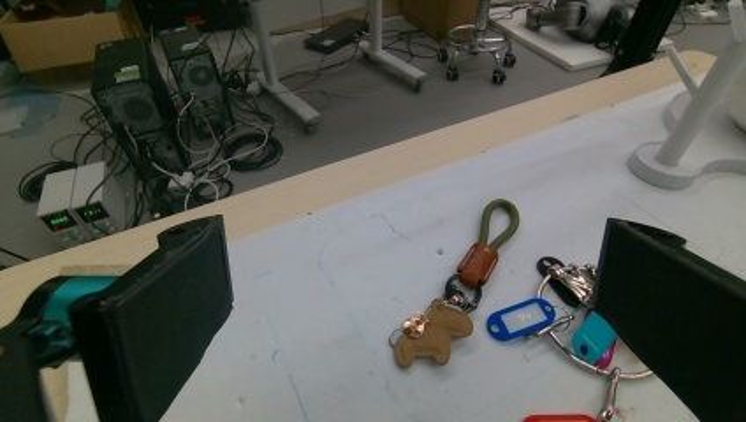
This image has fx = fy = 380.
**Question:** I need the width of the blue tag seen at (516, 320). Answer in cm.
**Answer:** 2.1

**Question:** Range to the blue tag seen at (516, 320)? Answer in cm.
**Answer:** 26.5

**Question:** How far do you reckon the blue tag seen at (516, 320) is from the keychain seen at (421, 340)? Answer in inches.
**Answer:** 2.7

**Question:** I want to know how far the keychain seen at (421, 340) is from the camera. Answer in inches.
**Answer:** 10.0

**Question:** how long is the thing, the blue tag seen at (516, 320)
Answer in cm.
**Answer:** 4.8

